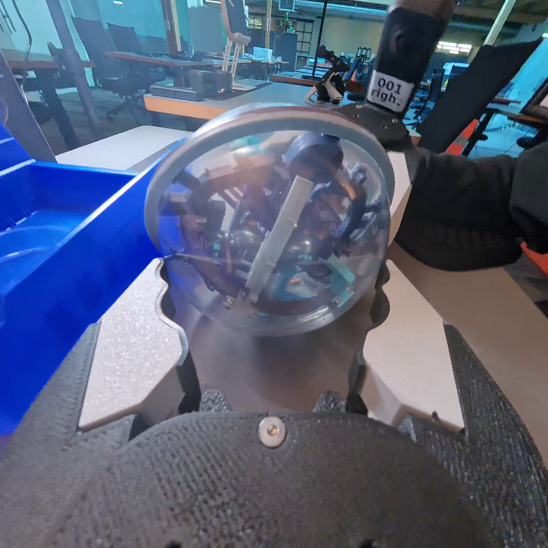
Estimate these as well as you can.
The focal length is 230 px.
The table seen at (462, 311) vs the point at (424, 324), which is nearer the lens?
The point at (424, 324) is closer to the camera.
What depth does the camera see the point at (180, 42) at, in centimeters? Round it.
407 centimeters or so.
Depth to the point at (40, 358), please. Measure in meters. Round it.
0.11 meters.
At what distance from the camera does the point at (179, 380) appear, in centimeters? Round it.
About 7 centimeters from the camera.
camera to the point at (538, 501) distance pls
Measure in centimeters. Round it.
4 centimeters, roughly.
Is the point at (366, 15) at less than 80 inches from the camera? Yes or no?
no
